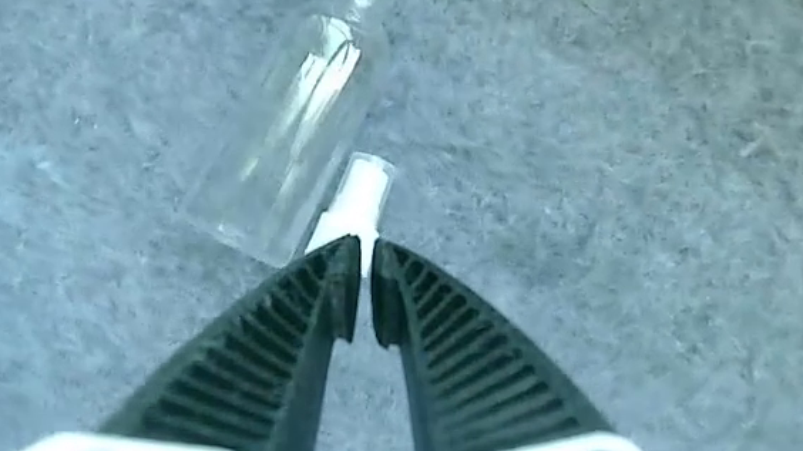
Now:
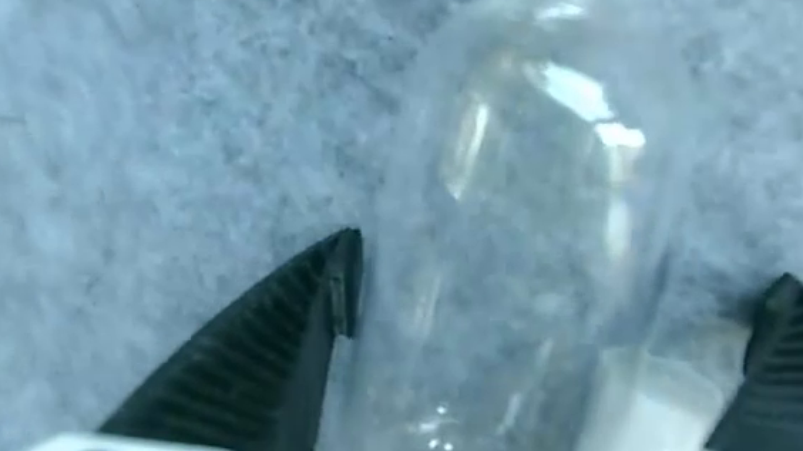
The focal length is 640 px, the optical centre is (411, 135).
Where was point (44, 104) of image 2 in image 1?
[151, 77]
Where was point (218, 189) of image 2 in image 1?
[222, 112]
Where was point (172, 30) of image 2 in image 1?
[214, 48]
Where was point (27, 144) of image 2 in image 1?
[139, 93]
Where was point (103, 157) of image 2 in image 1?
[173, 98]
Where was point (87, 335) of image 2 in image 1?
[148, 179]
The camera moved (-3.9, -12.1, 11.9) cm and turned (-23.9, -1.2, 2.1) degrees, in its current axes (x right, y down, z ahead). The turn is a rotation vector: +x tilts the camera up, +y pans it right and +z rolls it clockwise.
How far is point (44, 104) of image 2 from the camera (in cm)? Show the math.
Match in image 1: (151, 77)
Lens distortion: small
With the camera's turn undone = (151, 77) rotated by (23.9, 1.2, -2.1) degrees = (125, -207)
Disparity in y = -207 − 104 = -311 px
Pixels from centre = -207 − 135 = -342 px
Depth = (focal length × move down − pixels from centre × move ahead) ÷ disparity = (640 × (-12.1) − (-342) × 11.9) ÷ (-311) = (-7744 − (-4069.8)) ÷ (-311) = -3674.2 ÷ (-311) = 11.8 cm
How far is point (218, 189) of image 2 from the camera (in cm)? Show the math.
Match in image 1: (222, 112)
Lens distortion: small
With the camera's turn undone = (222, 112) rotated by (23.9, 1.2, -2.1) degrees = (211, -167)
Disparity in y = -167 − 189 = -356 px
Pixels from centre = -167 − 135 = -302 px
Depth = (focal length × move down − pixels from centre × move ahead) ÷ disparity = (640 × (-12.1) − (-302) × 11.9) ÷ (-356) = (-7744 − (-3593.8)) ÷ (-356) = -4150.2 ÷ (-356) = 11.7 cm
